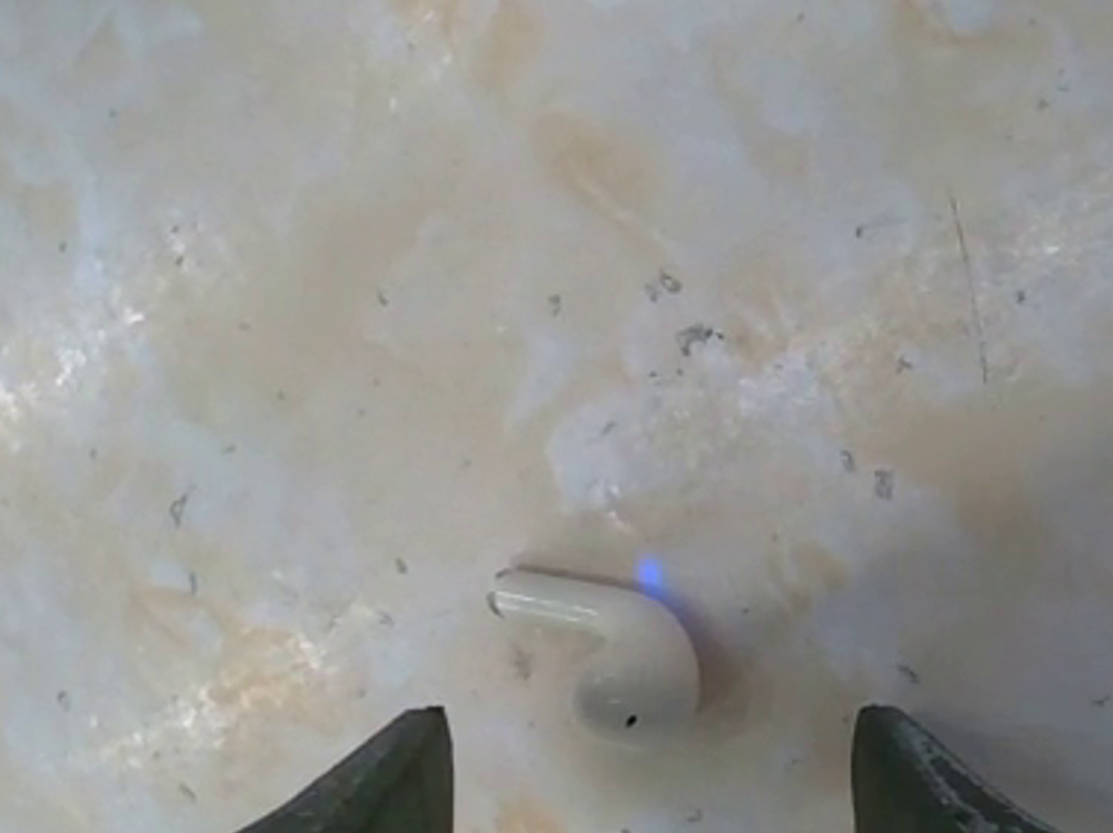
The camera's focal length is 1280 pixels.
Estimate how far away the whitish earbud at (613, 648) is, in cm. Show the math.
True size ~ 2.4 cm
Opposite edges: (555, 575), (674, 725)
Size in pixels = sqrt((674 - 555)**2 + (725 - 575)**2) = 191 px
Depth = focal length * true size / size in pixels = 1280 * 2.4 / 191 = 16.1 cm
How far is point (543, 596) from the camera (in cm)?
16.4
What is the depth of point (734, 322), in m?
0.148
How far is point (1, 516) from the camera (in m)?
0.207
